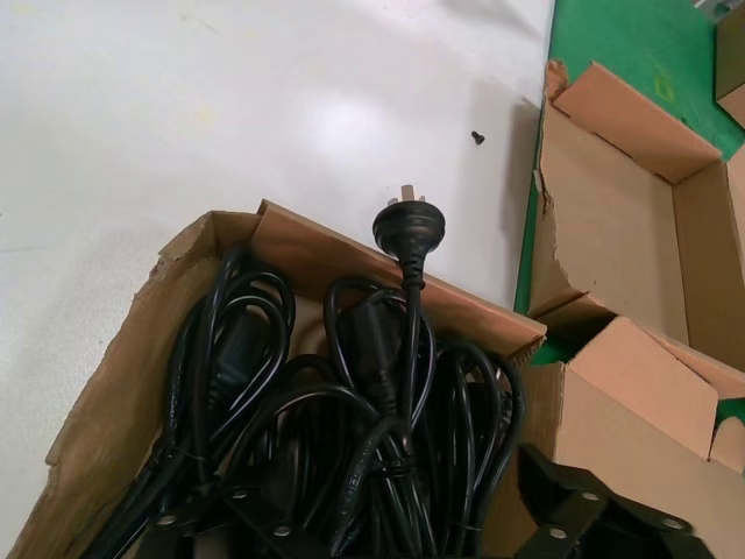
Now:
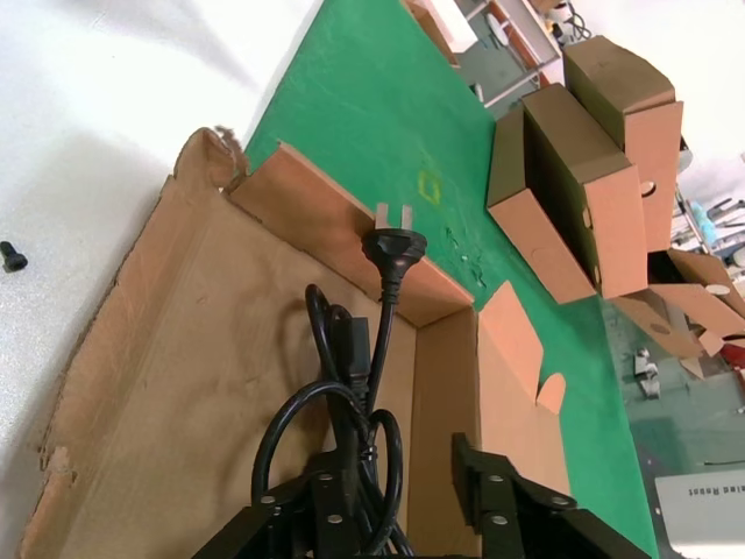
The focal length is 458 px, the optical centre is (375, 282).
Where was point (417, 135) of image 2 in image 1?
[647, 49]
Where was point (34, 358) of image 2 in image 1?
[497, 181]
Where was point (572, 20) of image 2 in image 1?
out of view
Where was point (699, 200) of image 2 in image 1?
out of view
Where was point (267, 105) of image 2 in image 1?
[549, 47]
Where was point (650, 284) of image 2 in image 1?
out of view
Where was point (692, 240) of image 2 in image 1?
out of view
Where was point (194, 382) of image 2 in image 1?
[561, 197]
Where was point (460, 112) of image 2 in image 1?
[680, 22]
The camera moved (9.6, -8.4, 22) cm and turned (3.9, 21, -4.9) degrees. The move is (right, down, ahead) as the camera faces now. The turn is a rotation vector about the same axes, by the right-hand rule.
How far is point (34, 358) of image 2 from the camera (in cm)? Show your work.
Same point in image 1: (497, 181)
Lens distortion: small
With the camera's turn undone = (497, 181) rotated by (-3.9, -21, 4.9) degrees = (332, 219)
Shift in x = 332 − 34 = 298 px
Pixels from centre = 332 − 375 = -43 px
Depth = (focal length × move right − pixels from centre × move ahead) / shift = (458 × 9.6 − (-43) × 22) / 298 = (4396.8 − (-946)) / 298 = 5342.8 / 298 = 17.9 cm
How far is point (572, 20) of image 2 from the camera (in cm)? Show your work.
Same point in image 1: out of view, so can't triangulate
Estimated depth ≈ 263.1 cm
